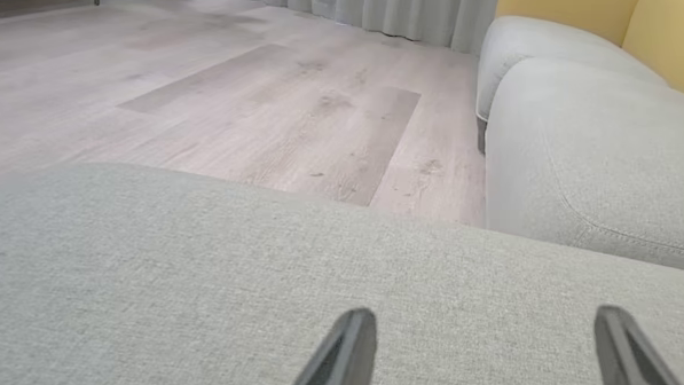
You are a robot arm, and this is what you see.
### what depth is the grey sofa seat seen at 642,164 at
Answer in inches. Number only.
26.5

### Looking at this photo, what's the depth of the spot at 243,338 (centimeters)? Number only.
26.4

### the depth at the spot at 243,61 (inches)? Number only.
91.0

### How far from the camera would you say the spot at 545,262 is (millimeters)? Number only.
369

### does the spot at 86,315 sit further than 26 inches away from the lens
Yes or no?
no

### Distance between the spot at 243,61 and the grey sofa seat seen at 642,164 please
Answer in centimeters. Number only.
184.4

